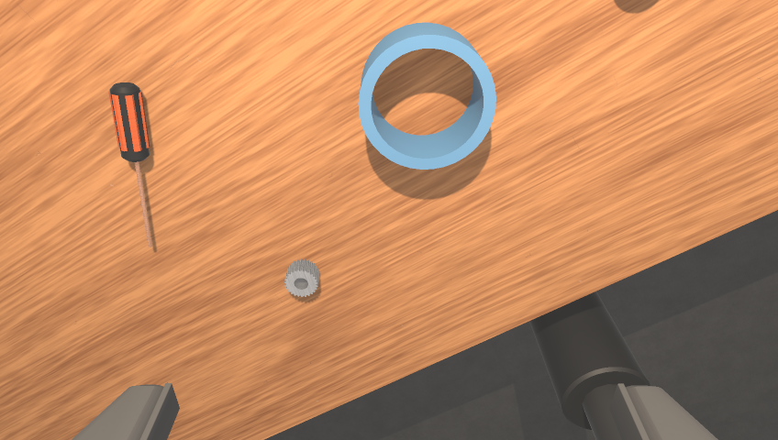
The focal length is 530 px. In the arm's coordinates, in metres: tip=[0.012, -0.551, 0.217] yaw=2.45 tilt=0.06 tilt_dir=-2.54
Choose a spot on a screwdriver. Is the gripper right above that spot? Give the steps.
Screwdriver: at (131, 132)
Where the gripper would land: (386, 50)
Error right in the picture: about -0.190 m
Error up in the picture: about -0.064 m
Picture right, in the arm's axes = (cos(yaw), sin(yaw)) = (cos(2.45), sin(2.45)) = (-0.770, 0.638)
Picture up, in the arm's axes = (-sin(yaw), cos(yaw)) = (-0.638, -0.770)
Move = error right * picture right + error up * picture up = -0.190 * (-0.770, 0.638) + (-0.064) * (-0.638, -0.770) = (0.187, -0.072) m
Goal = tip + move = (0.012, -0.551) + (0.187, -0.072) = (0.199, -0.623) m
Length of the move = sqrt(0.187^2 + (-0.072)^2) = 0.200 m
Lined up (within 0.02 m)? 0.200 >= 0.02, so no
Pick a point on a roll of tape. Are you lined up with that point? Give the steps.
Roll of tape: at (441, 141)
Where the gripper would land: (386, 50)
Error right in the picture: about 0.041 m
Error up in the picture: about -0.073 m
Picture right, in the arm's axes = (cos(yaw), sin(yaw)) = (cos(2.45), sin(2.45)) = (-0.770, 0.638)
Picture up, in the arm's axes = (-sin(yaw), cos(yaw)) = (-0.638, -0.770)
Move = error right * picture right + error up * picture up = 0.041 * (-0.770, 0.638) + (-0.073) * (-0.638, -0.770) = (0.015, 0.082) m
Goal = tip + move = (0.012, -0.551) + (0.015, 0.082) = (0.027, -0.469) m
Length of the move = sqrt(0.015^2 + 0.082^2) = 0.083 m
Lined up (within 0.02 m)? 0.083 >= 0.02, so no
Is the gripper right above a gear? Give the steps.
Gear: at (302, 278)
Where the gripper would land: (386, 50)
Error right in the picture: about -0.079 m
Error up in the picture: about -0.211 m
Picture right, in the arm's axes = (cos(yaw), sin(yaw)) = (cos(2.45), sin(2.45)) = (-0.770, 0.638)
Picture up, in the arm's axes = (-sin(yaw), cos(yaw)) = (-0.638, -0.770)
Move = error right * picture right + error up * picture up = -0.079 * (-0.770, 0.638) + (-0.211) * (-0.638, -0.770) = (0.195, 0.112) m
Goal = tip + move = (0.012, -0.551) + (0.195, 0.112) = (0.207, -0.439) m
Length of the move = sqrt(0.195^2 + 0.112^2) = 0.225 m
Lined up (within 0.02 m)? 0.225 >= 0.02, so no
